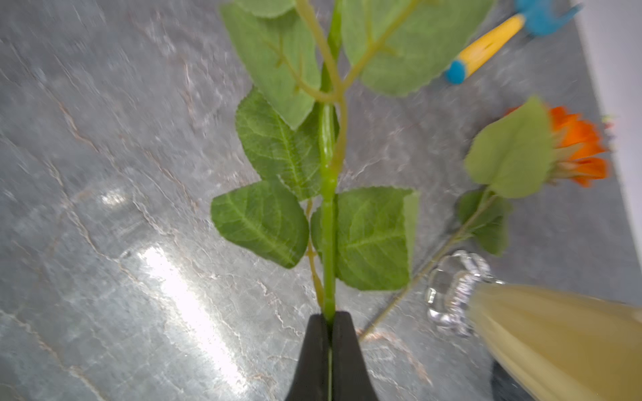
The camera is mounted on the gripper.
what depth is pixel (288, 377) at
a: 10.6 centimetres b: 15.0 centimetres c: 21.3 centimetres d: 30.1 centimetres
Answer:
c
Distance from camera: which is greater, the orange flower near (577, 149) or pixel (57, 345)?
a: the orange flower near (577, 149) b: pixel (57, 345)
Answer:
a
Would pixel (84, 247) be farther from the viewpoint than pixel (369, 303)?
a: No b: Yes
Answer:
a
